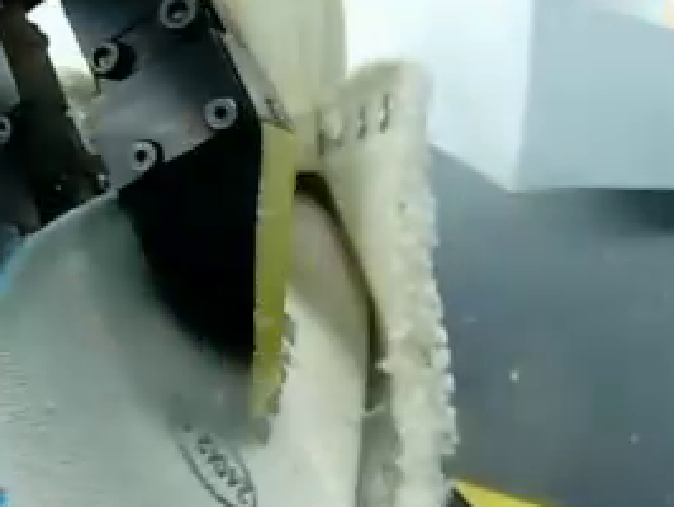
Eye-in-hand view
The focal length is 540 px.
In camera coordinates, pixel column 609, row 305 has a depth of 8.7 inches.
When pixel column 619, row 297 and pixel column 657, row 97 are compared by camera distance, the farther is pixel column 657, row 97.
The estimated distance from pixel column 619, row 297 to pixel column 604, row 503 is 5.1 inches.
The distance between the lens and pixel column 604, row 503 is 4.8 inches.
